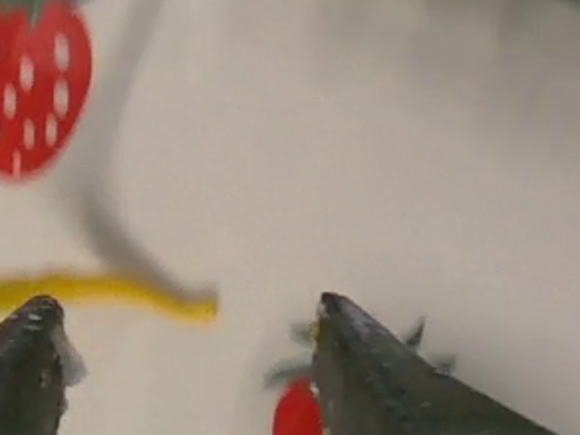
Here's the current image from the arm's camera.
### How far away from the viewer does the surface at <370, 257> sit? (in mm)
196 mm.

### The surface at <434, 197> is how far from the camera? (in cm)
19.1 cm.

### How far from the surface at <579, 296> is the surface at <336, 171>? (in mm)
57 mm.

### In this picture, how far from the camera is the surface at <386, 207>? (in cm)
19.4 cm.

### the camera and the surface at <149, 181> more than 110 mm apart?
Yes.

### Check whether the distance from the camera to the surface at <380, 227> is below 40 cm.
Yes.

